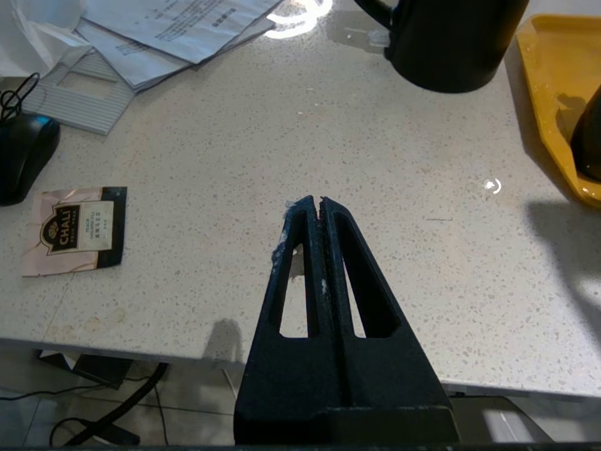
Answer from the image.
Depth estimate for the spot at column 507, row 254, please. In cm, please. Roughly is fine.
Answer:
~39 cm
Which is closest to the camera between the spot at column 57, row 66 and the spot at column 183, row 232?
Answer:
the spot at column 183, row 232
Can you tell how far the spot at column 119, row 69 is from the camera (cm)? Roughly is fine.
Answer:
~47 cm
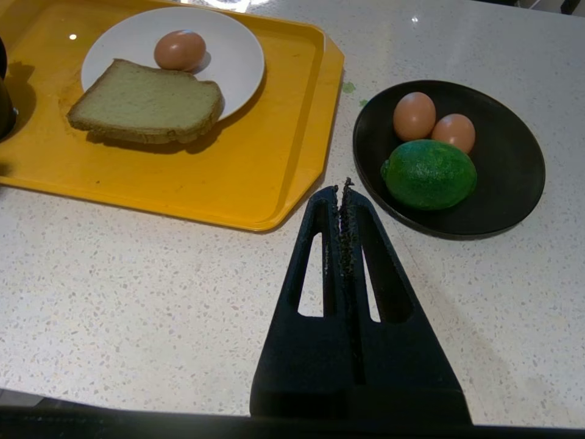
Depth estimate for the spot at column 467, row 283, please. In cm, please. Roughly is fine.
Answer:
~36 cm
Which is closest to the camera between the spot at column 402, row 238 and the spot at column 515, row 63?
Answer:
the spot at column 402, row 238
Can you tell how far the spot at column 166, row 268 is from the camera (cm)? Roughly is fine.
Answer:
~35 cm
